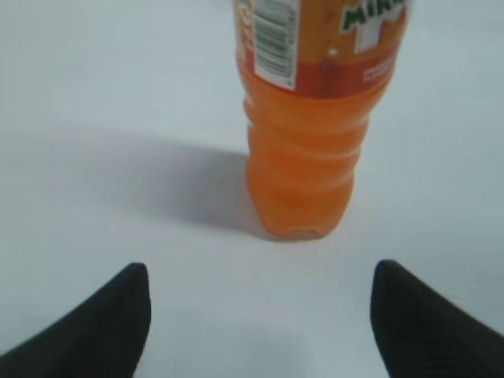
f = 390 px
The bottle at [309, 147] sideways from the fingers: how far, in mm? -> 21 mm right.
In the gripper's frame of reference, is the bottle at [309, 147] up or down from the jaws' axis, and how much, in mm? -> 28 mm up.
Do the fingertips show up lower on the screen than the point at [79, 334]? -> No.
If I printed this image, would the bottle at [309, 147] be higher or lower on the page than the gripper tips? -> Higher.
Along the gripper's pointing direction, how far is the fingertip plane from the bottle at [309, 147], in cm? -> Approximately 5.9 cm.
